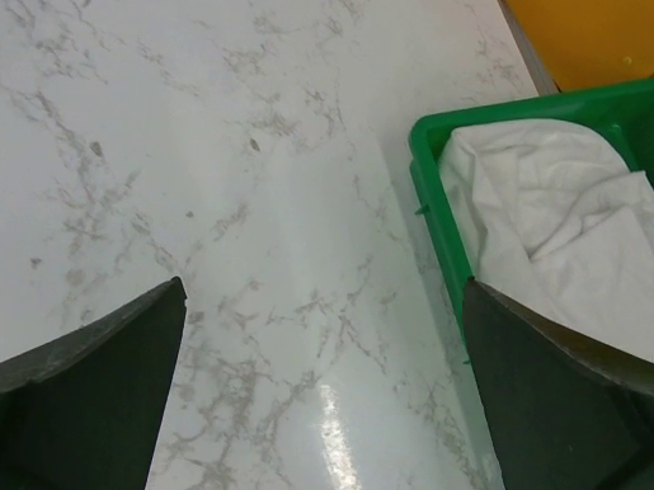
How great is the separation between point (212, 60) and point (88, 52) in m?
0.107

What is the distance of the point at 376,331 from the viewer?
0.394 meters

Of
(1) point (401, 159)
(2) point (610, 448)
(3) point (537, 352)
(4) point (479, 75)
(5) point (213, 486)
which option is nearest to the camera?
(2) point (610, 448)

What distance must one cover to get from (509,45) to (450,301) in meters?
0.268

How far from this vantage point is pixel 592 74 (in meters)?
0.457

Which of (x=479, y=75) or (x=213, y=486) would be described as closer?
(x=213, y=486)

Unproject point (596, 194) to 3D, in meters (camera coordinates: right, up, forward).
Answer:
(0.231, 0.043, 0.422)

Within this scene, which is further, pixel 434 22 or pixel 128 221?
pixel 434 22

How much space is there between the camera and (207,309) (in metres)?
0.382

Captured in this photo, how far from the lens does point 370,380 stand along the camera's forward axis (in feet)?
1.260

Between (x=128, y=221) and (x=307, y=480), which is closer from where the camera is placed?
(x=307, y=480)

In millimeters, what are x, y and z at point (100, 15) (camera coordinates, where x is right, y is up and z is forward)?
(-203, 206, 433)

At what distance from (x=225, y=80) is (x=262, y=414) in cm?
28.0

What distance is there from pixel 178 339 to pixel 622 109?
45.2 centimetres

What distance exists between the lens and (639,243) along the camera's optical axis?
0.399 m

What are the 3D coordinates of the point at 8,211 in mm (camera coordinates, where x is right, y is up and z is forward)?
(-247, 26, 380)

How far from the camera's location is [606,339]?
0.385 metres

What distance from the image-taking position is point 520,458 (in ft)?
0.355

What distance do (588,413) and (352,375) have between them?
313 mm

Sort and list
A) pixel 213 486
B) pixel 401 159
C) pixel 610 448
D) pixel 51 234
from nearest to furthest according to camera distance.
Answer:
pixel 610 448 < pixel 213 486 < pixel 51 234 < pixel 401 159

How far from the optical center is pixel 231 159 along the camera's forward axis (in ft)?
1.360

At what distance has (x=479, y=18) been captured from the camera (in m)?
0.485

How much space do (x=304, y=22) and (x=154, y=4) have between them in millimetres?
138
